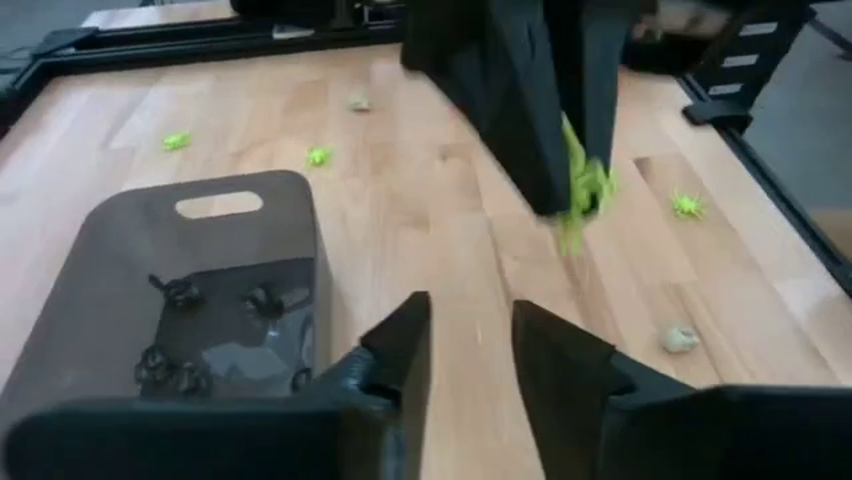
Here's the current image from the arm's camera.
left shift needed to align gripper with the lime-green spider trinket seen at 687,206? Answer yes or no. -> no
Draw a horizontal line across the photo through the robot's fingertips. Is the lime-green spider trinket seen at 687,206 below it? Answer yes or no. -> No.
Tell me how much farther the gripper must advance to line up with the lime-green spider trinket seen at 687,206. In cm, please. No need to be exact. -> The lime-green spider trinket seen at 687,206 is 24 cm ahead.
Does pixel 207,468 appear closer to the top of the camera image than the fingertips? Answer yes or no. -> No.
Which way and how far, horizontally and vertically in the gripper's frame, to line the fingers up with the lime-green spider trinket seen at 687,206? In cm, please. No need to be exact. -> In the gripper frame, pointing the fingers straight at the lime-green spider trinket seen at 687,206 calls for a shift of 20 cm to the right and 3 cm down.
